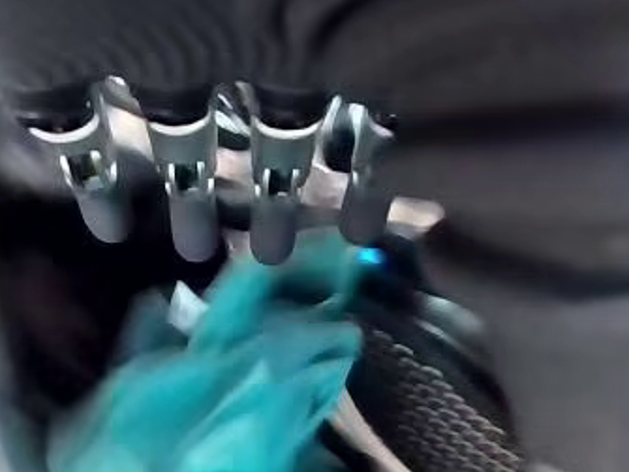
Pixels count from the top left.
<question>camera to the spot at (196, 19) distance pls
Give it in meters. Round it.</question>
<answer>Approximately 0.07 m.</answer>
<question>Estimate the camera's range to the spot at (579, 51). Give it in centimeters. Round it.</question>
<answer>Approximately 5 cm.</answer>
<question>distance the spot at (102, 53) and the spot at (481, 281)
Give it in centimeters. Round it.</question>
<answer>Approximately 5 cm.</answer>
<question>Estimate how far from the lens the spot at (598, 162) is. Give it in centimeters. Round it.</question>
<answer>Approximately 5 cm.</answer>
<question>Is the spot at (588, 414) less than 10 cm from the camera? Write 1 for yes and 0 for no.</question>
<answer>1</answer>
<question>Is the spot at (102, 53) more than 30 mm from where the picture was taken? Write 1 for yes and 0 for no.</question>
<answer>1</answer>
